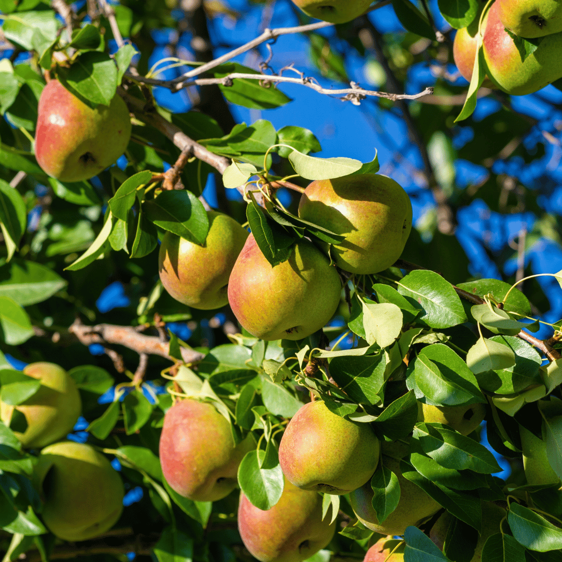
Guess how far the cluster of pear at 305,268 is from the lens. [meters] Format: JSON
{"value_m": 0.590}
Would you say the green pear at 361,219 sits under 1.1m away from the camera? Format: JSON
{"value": true}
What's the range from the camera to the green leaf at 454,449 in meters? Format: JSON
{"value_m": 0.558}
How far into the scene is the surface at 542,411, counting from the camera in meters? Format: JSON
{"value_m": 0.587}
